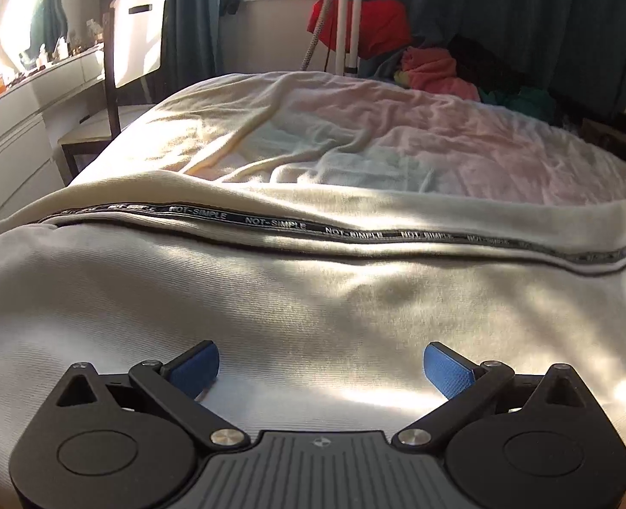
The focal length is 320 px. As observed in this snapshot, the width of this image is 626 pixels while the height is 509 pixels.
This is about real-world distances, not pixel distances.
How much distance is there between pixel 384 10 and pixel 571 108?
1169mm

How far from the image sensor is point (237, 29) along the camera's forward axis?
4.310 ft

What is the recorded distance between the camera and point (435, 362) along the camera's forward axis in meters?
0.120

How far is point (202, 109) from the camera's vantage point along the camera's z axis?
390 millimetres

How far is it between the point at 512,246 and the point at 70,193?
362mm

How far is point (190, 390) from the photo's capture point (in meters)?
0.104

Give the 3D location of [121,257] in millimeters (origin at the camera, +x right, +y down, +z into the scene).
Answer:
(-116, 1, 169)

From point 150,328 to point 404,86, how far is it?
1.299 meters

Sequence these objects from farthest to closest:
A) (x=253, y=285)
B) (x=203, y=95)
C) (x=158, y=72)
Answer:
(x=158, y=72) → (x=203, y=95) → (x=253, y=285)

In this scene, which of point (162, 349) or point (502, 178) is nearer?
point (162, 349)

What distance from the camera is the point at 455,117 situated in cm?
45.9

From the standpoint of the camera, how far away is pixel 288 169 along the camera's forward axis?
308mm

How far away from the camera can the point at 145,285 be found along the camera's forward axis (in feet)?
0.533

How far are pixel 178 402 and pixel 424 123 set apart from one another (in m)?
0.486

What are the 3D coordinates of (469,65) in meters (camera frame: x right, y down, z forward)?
(0.663, -0.823, 1.082)

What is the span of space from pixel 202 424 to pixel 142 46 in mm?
1327

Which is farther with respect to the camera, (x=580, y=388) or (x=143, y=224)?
(x=143, y=224)

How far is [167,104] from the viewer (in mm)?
432

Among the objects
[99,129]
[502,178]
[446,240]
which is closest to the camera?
[446,240]

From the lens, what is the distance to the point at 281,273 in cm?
19.0

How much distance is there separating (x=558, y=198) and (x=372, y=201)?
1.006 ft

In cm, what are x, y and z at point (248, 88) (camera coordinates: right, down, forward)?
(-9.8, -25.1, 43.1)
